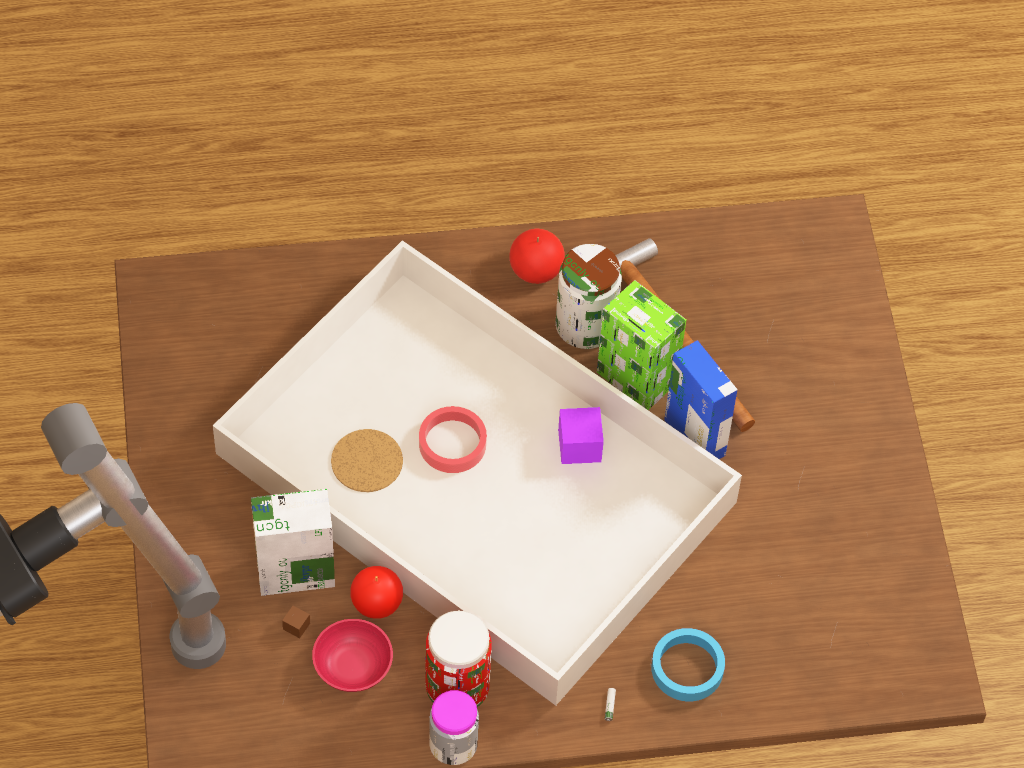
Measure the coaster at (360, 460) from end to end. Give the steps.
Physical size ≈ 9.8 cm
Opposite edges: (331, 460), (402, 460)
Size in the image = 402 - 331 = 71 px
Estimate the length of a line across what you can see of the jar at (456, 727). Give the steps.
Physical size ≈ 6.1 cm
Opposite edges: (430, 726), (477, 728)
Size in the image = sqrt((477 - 430)^2 + (728 - 726)^2) = 47 px
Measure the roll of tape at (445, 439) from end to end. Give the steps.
Physical size ≈ 9.2 cm
Opposite edges: (419, 439), (486, 439)
Size in the image = 486 - 419 = 67 px
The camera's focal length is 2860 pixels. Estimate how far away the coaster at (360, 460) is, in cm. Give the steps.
Distance from the camera = focal length * physical size / size in the image = 2860 * 9.8 / 71 = 394.8 cm
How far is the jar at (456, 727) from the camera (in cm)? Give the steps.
Distance from the camera = focal length * physical size / size in the image = 2860 * 6.1 / 47 = 371.2 cm
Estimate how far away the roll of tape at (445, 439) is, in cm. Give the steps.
Distance from the camera = focal length * physical size / size in the image = 2860 * 9.2 / 67 = 392.7 cm
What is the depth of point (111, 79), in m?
5.201
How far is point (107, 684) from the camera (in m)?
4.561
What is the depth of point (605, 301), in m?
3.964
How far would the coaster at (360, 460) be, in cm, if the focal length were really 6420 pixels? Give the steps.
Distance from the camera = focal length * physical size / size in the image = 6420 * 9.8 / 71 = 886.1 cm
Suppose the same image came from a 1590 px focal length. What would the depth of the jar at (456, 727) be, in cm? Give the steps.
Distance from the camera = focal length * physical size / size in the image = 1590 * 6.1 / 47 = 206.4 cm
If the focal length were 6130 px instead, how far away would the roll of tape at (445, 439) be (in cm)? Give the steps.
Distance from the camera = focal length * physical size / size in the image = 6130 * 9.2 / 67 = 841.7 cm
